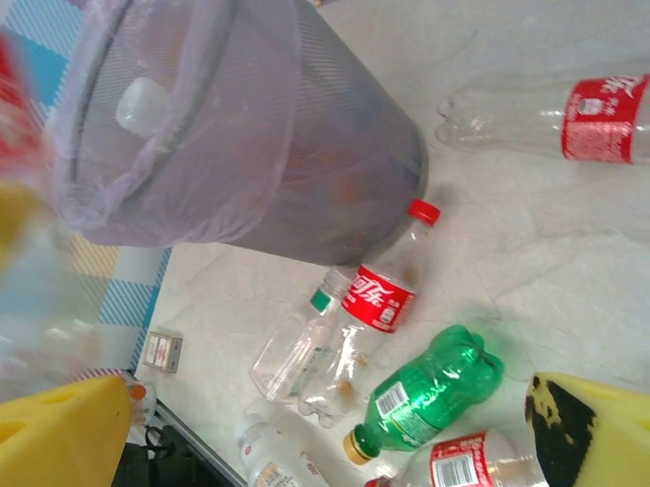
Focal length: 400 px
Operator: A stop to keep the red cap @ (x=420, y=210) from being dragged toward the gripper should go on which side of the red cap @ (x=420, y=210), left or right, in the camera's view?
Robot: left
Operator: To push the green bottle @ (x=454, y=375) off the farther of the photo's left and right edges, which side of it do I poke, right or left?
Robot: right
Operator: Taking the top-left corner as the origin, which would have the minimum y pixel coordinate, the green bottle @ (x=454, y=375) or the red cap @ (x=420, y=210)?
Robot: the red cap
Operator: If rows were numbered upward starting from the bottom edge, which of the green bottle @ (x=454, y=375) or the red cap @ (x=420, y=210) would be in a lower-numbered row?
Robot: the green bottle
